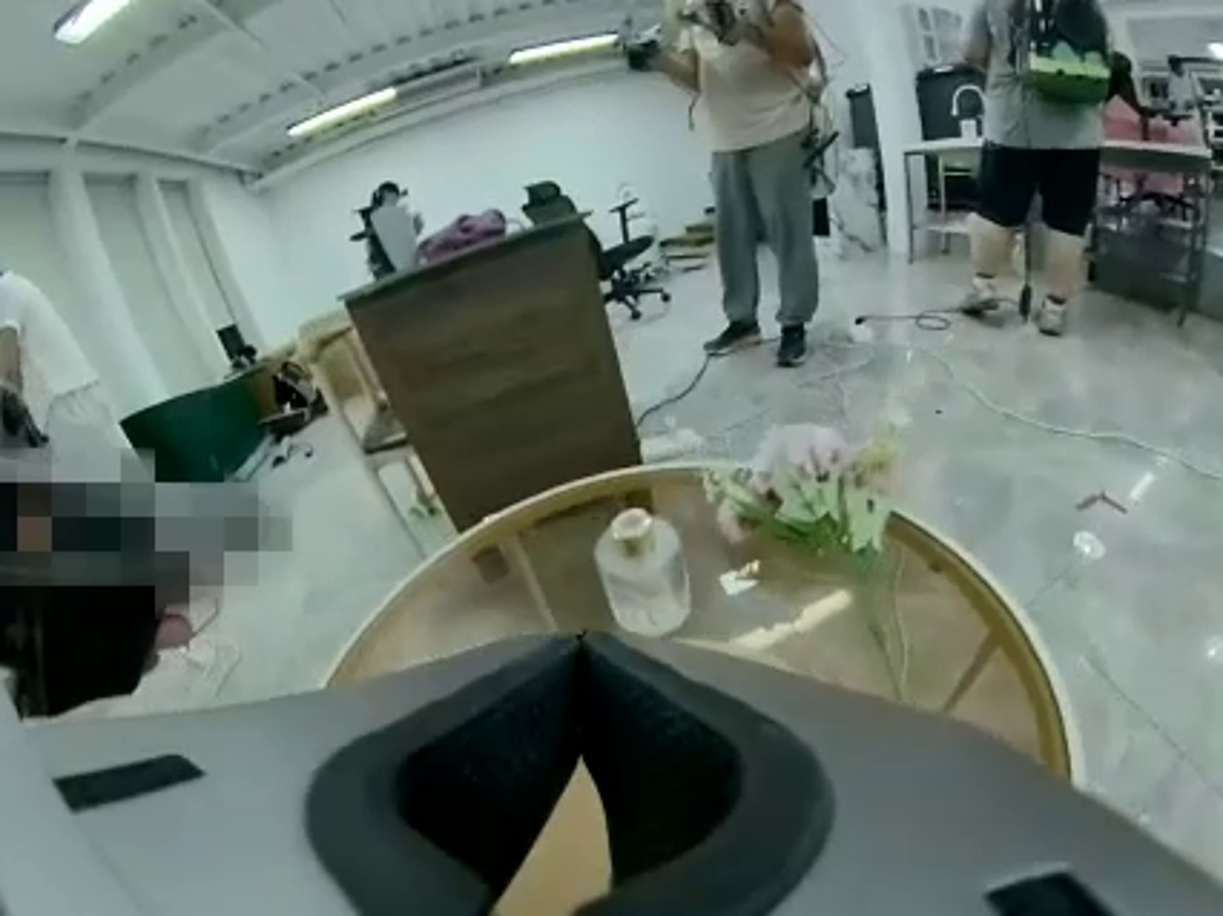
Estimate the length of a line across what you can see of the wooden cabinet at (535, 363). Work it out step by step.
Actual span ≈ 45.9 cm
Opposite edges: (396, 415), (611, 335)
Apparent span = sqrt((611 - 396)^2 + (415 - 335)^2) = 229 px
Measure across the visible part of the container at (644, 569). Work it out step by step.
Actual span ≈ 6.6 cm
Opposite edges: (605, 584), (685, 561)
Apparent span = sqrt((685 - 605)^2 + (584 - 561)^2) = 83 px
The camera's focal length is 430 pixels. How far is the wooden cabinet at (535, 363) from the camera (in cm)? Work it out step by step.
Depth = focal length * actual span / apparent span = 430 * 45.9 / 229 = 86.2 cm
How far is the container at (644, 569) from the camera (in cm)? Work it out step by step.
Depth = focal length * actual span / apparent span = 430 * 6.6 / 83 = 34.2 cm
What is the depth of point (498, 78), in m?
4.211
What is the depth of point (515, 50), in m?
3.588
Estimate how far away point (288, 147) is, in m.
4.037
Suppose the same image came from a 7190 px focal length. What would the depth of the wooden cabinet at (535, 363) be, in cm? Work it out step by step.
Depth = focal length * actual span / apparent span = 7190 * 45.9 / 229 = 1441.1 cm
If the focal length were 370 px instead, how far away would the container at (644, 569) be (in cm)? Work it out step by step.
Depth = focal length * actual span / apparent span = 370 * 6.6 / 83 = 29.4 cm
